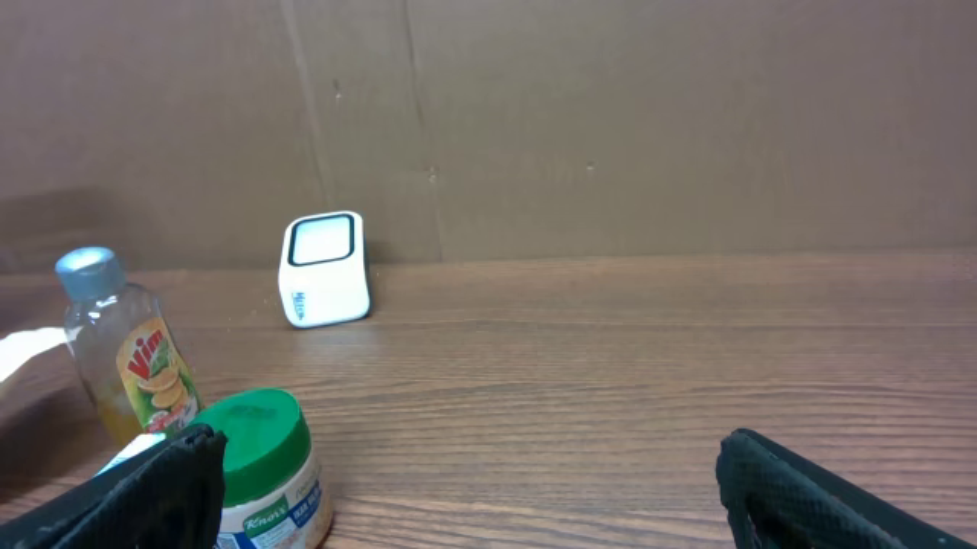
The gap from the gripper tips to the jar at pixel (277, 513) is around 216 millimeters.
Depth-wise, along the approach, the bottle at pixel (133, 372) lies in front of the fingers by 194 millimeters.
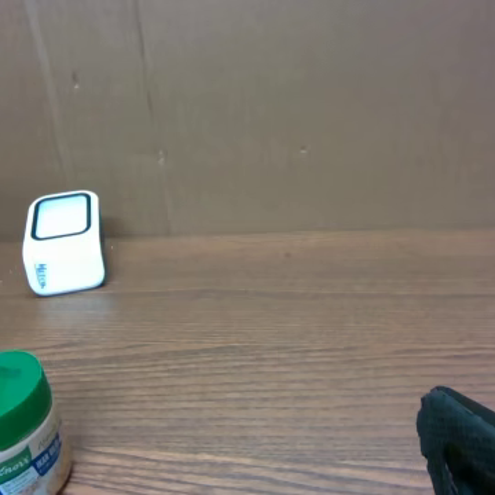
The gap from the gripper tips to the jar at pixel (21, 462) is around 217 millimeters.
